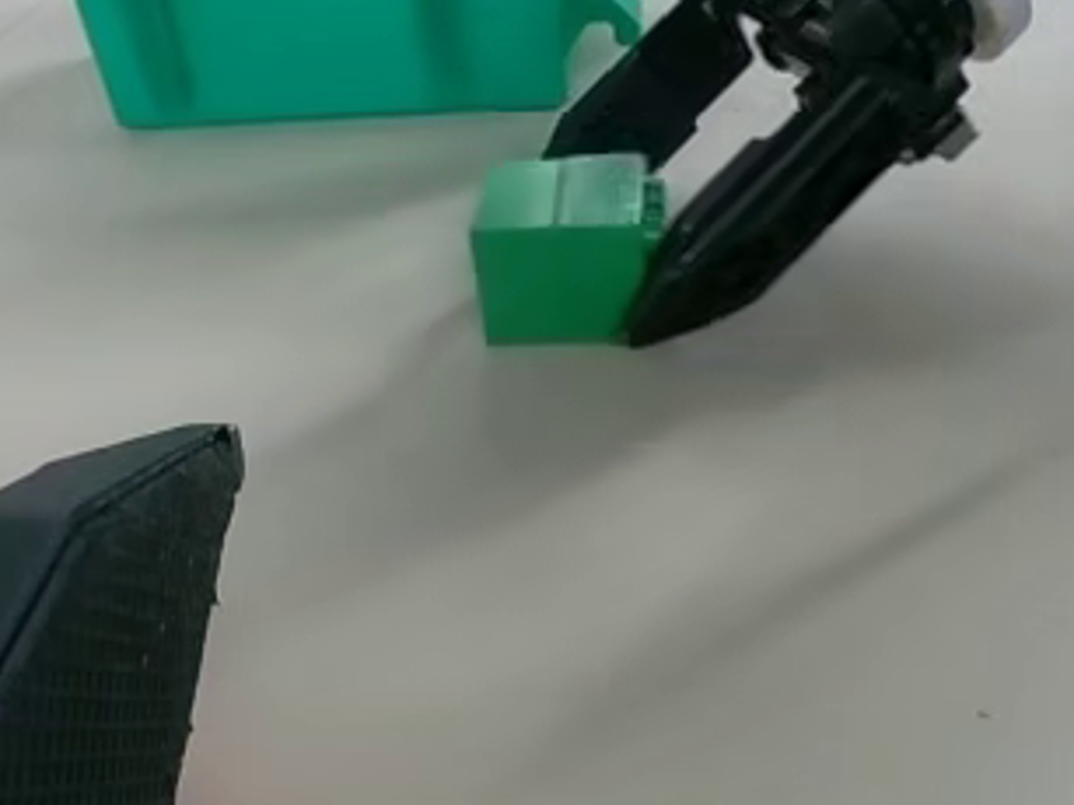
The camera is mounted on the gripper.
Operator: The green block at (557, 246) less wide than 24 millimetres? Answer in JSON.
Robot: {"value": false}
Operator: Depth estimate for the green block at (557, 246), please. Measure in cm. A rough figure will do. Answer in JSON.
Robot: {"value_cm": 31}
